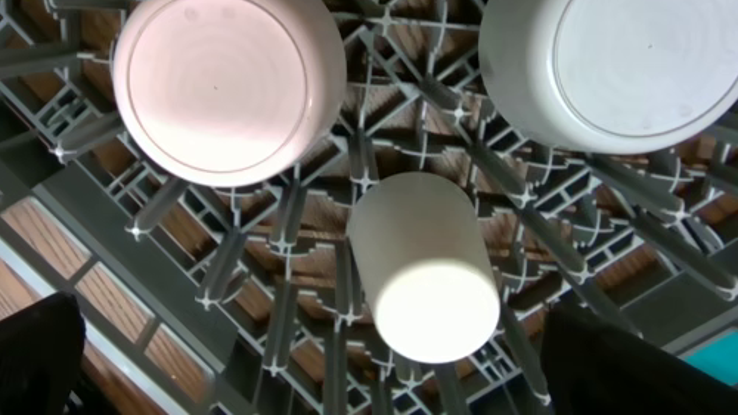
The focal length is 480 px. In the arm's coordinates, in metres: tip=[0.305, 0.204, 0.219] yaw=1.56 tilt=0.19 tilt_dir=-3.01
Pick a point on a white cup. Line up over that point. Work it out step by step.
White cup: at (422, 260)
Spot straight below the gripper: (320, 147)
Offset right in the image ≈ 0.045 m
Offset up in the image ≈ -0.045 m
Image right, in the arm's axes = (cos(yaw), sin(yaw)) = (cos(1.56), sin(1.56)) = (0.011, 1.000)
Image up, in the arm's axes = (-sin(yaw), cos(yaw)) = (-1.000, 0.011)
Move = offset right × image right + offset up × image up = 0.045 × (0.011, 1.000) + (-0.045) × (-1.000, 0.011) = (0.045, 0.045) m
New position = tip + move = (0.305, 0.204) + (0.045, 0.045) = (0.350, 0.249) m
Length of the move = √(0.045² + 0.045²) = 0.064 m
Lined up already (within 0.02 m)? 0.064 ≥ 0.02, so no
